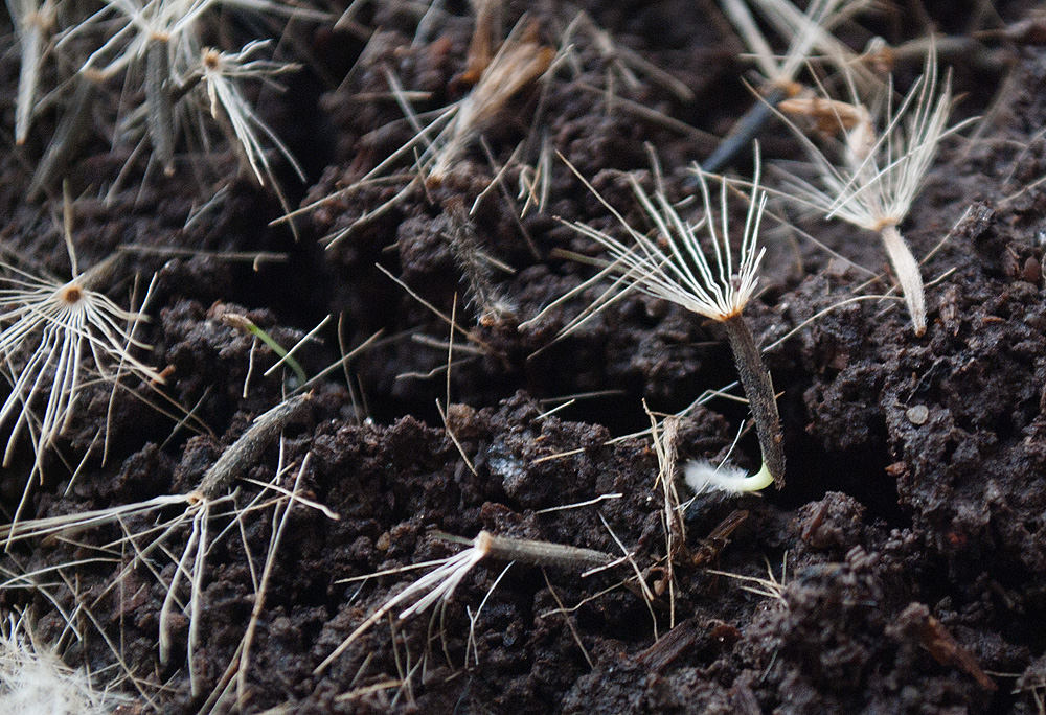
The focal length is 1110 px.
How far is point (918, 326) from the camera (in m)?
0.042
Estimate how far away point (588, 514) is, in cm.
4.1
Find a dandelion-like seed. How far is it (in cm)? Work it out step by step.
Position in the image: (694, 289)
Edges: (571, 166), (781, 483)
Apparent size = √((781 - 571)² + (483 - 166)²) = 380 px
Real size ≈ 1.5 cm
Depth = focal length · real size / apparent size = 1110 · 1.5 / 380 = 4.4 cm
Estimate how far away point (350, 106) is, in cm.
4.8
